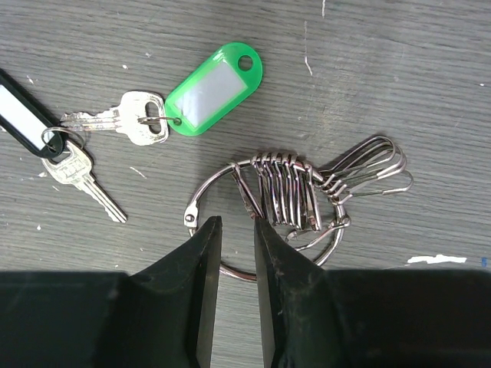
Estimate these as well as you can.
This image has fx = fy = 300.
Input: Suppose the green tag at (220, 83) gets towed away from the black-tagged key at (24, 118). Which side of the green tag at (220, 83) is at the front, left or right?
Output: right
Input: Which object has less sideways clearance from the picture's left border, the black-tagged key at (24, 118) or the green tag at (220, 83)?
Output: the black-tagged key
